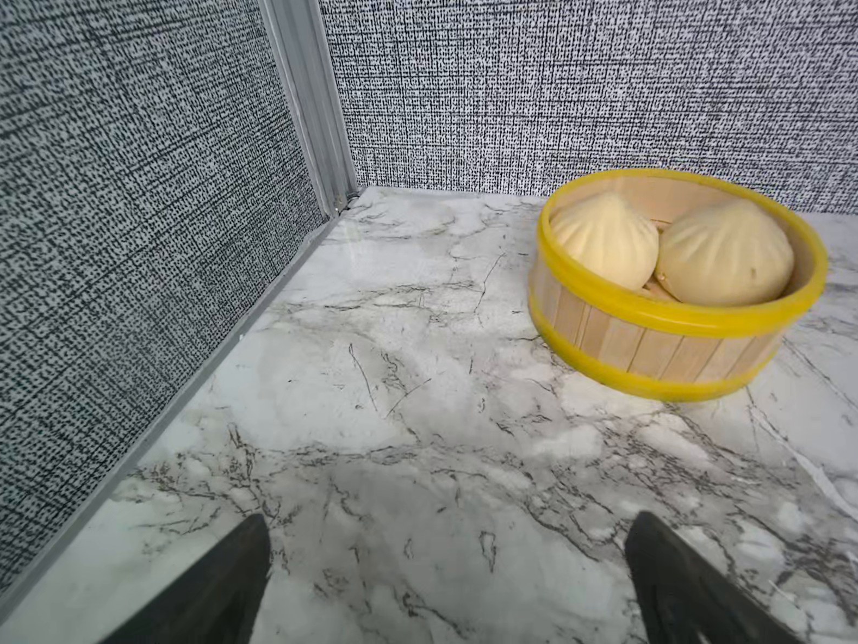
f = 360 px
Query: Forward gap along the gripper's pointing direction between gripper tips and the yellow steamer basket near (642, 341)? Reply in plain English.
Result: Projected onto the approach axis, the distance from the fingertips to the yellow steamer basket near (642, 341) comes to 112 mm.
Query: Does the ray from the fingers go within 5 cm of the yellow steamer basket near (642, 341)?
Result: nope
